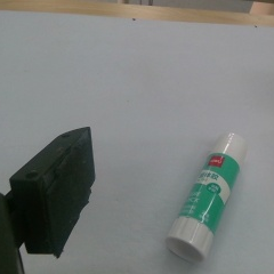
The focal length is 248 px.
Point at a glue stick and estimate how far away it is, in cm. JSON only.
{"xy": [207, 195], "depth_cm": 15.4}
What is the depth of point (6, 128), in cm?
19.4
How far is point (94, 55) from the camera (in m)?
0.280
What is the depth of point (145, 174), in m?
0.186
